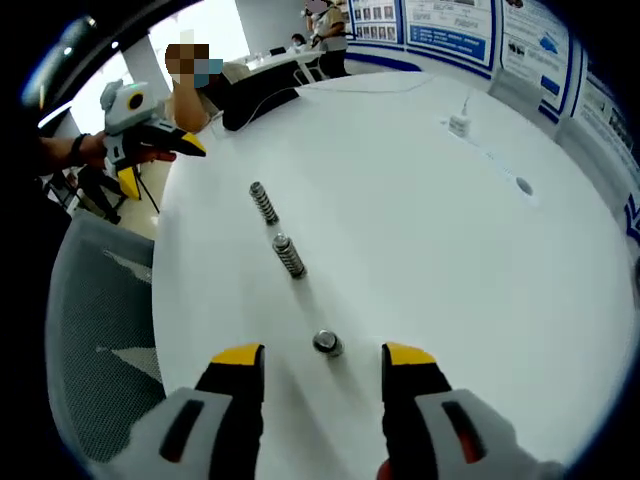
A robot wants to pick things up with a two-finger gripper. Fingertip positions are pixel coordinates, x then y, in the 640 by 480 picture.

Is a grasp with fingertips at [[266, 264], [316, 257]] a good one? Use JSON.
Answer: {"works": true}

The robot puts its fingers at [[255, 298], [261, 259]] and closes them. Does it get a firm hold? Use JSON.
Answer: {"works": false, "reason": "misses"}

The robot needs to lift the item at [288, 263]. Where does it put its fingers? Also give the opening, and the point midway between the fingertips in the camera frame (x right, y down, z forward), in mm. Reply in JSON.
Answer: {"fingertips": [[266, 263], [316, 255]], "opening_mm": 46, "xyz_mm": [-29, 11, 182]}

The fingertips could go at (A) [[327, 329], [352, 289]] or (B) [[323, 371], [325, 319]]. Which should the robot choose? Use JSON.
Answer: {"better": "B", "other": "finger_hits_object"}

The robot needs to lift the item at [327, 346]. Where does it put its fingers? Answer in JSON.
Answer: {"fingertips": [[315, 364], [345, 326]]}

